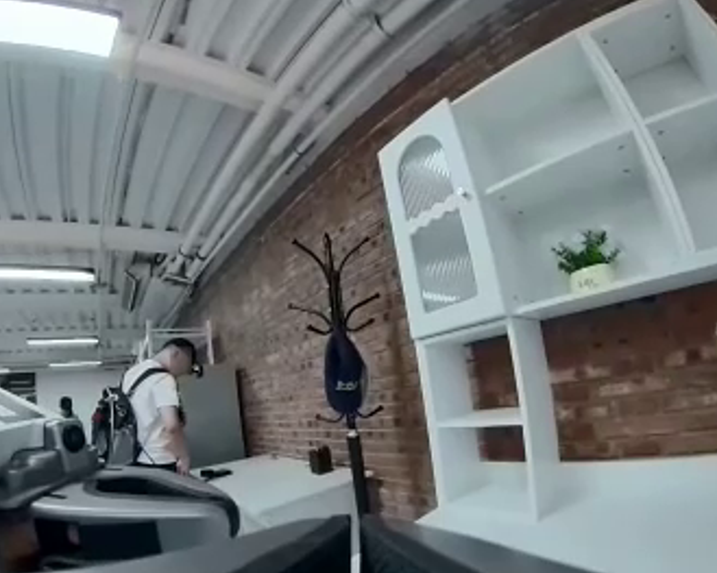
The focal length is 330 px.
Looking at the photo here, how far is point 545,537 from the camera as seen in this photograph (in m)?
0.52

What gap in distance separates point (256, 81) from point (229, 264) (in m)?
1.74

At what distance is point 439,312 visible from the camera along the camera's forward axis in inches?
35.06

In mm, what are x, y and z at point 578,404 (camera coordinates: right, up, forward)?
(667, -328, 838)

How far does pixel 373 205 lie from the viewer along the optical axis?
1.64 metres

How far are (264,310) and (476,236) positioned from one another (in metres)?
1.90

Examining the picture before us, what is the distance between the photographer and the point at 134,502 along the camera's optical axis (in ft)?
0.39

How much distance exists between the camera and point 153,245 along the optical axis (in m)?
3.04

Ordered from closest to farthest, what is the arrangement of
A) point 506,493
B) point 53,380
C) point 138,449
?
point 506,493 < point 138,449 < point 53,380

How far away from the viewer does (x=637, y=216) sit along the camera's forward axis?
74.0 cm

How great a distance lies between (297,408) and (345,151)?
157.7 centimetres

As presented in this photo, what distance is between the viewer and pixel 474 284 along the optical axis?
826 mm

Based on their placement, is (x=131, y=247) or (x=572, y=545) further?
(x=131, y=247)

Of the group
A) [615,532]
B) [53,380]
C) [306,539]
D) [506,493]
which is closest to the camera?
[306,539]

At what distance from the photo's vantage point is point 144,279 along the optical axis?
357.1 cm

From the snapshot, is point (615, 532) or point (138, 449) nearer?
point (615, 532)

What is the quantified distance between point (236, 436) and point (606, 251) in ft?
8.85

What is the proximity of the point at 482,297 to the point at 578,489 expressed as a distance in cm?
61.8

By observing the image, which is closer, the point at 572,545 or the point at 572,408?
the point at 572,545

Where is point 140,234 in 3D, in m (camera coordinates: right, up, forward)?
(-2.128, 0.587, 2.940)

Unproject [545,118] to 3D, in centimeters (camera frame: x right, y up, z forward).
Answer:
(59.2, 55.9, 96.0)

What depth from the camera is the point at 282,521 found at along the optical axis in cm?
103.8

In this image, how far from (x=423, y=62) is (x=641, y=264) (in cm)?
133.8
